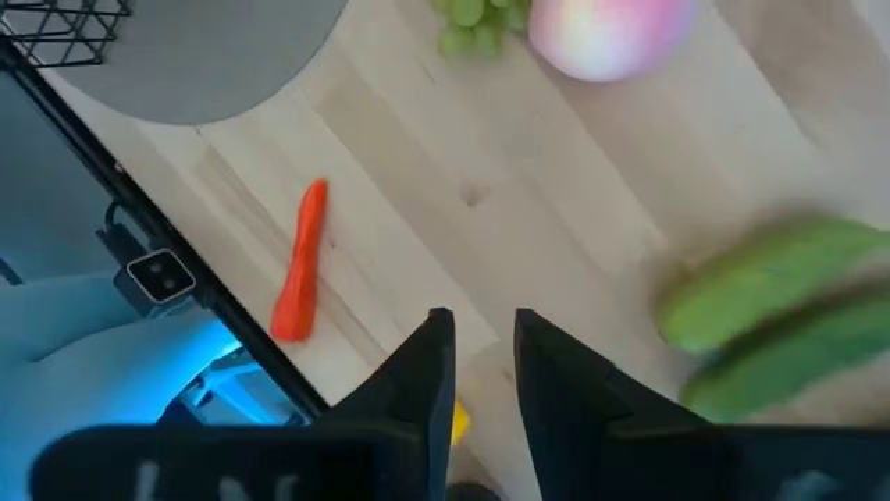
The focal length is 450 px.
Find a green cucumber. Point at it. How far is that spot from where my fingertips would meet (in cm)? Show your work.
Where the fingertips would meet: pixel (488, 326), depth ≈ 10.9 cm
Green cucumber: pixel (758, 280), depth ≈ 25.4 cm
Ahead = object depth − fingertip depth = 25.4 − 10.9 = 14.5 cm
Right of the fingertips ≈ 16.9 cm
Down from the fingertips ≈ -0.1 cm
Total distance = √(ahead² + right² + down²) = √(14.5² + 16.9² + (-0.1)²) = 22.3 cm
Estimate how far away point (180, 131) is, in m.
0.370
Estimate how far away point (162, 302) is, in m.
0.365
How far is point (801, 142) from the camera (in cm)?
25.9
